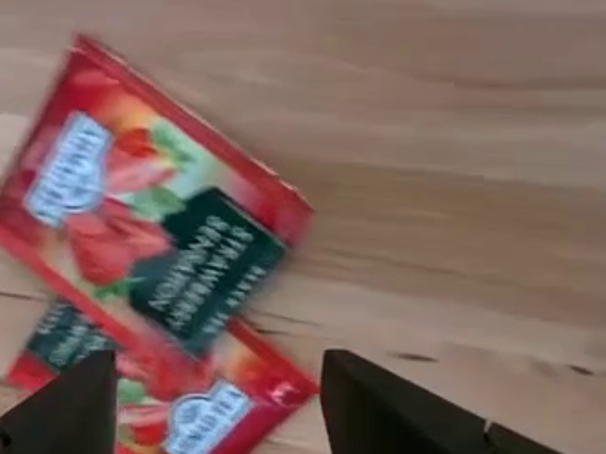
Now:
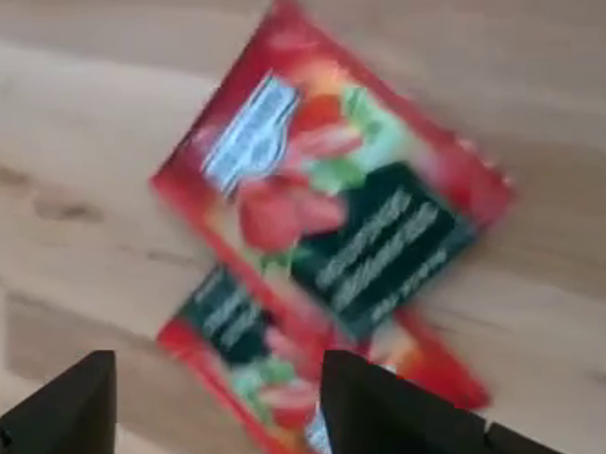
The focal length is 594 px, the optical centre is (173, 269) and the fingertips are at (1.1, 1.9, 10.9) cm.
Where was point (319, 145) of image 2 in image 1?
[136, 178]
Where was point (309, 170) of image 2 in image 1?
[130, 201]
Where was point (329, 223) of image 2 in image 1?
[157, 249]
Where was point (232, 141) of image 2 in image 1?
[53, 177]
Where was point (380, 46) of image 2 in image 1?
[178, 81]
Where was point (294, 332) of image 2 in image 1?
[140, 354]
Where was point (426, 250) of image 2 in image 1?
[247, 266]
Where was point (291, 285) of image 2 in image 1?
[131, 311]
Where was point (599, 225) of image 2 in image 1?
[383, 229]
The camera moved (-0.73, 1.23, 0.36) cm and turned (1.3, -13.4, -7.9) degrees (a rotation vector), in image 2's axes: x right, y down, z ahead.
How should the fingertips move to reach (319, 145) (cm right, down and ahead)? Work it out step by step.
Same point in image 1: (136, 178)
Lens distortion: small
With the camera's turn undone = (136, 178) rotated by (-1.3, 13.4, 7.9) degrees = (288, 196)
Shift in y = 196 − 145 = 51 px
Pixels from centre = 196 − 269 = -73 px
Depth = (focal length × move down − pixels from centre × move ahead) / shift = (594 × 1.23 − (-73) × 0.36) / 51 = (730.62 − (-26.28)) / 51 = 756.9 / 51 = 14.8 cm
Right of the camera = (x − centre x) × depth / focal length = (319 − 173) × 14.8 / 594 = 3.6 cm
Down from the camera = (y − centre y) × depth / focal length = (145 − 269) × 14.8 / 594 = -3.1 cm
From the fingertips = (right, down, depth) − fingertips = (3.6, -3.1, 14.8) − (1.1, 1.9, 10.9) = (2.5, -5.0, 3.9) cm
Between the fingers? no
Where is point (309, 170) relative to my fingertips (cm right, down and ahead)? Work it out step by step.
Same point in image 1: (130, 201)
Lens distortion: small
With the camera's turn undone = (130, 201) rotated by (-1.3, 13.4, 7.9) degrees = (278, 218)
Shift in y = 218 − 170 = 48 px
Pixels from centre = 218 − 269 = -51 px
Depth = (focal length × move down − pixels from centre × move ahead) / shift = (594 × 1.23 − (-51) × 0.36) / 48 = (730.62 − (-18.36)) / 48 = 748.98 / 48 = 15.6 cm
Right of the camera = (x − centre x) × depth / focal length = (309 − 173) × 15.6 / 594 = 3.6 cm
Down from the camera = (y − centre y) × depth / focal length = (170 − 269) × 15.6 / 594 = -2.6 cm
From the fingertips = (right, down, depth) − fingertips = (3.6, -2.6, 15.6) − (1.1, 1.9, 10.9) = (2.5, -4.5, 4.7) cm
Between the fingers? no
